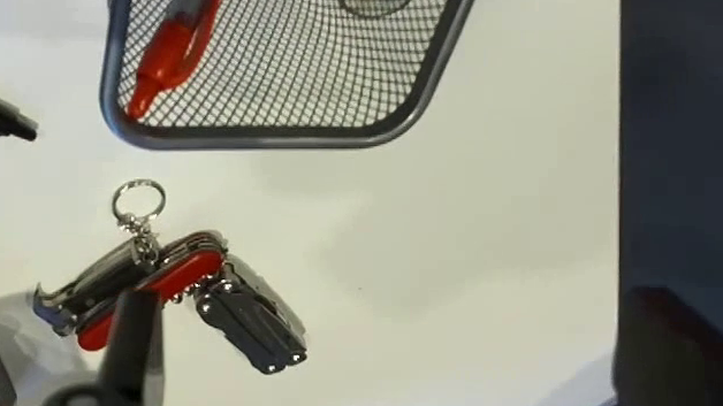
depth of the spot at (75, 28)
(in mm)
Estimated at 316 millimetres.

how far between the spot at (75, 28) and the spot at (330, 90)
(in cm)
They're about 11.8 centimetres apart.

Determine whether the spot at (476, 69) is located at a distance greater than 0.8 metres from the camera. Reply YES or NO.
NO.

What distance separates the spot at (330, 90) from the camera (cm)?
The depth is 26.5 centimetres.

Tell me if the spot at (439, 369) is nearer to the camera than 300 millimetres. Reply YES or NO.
NO.

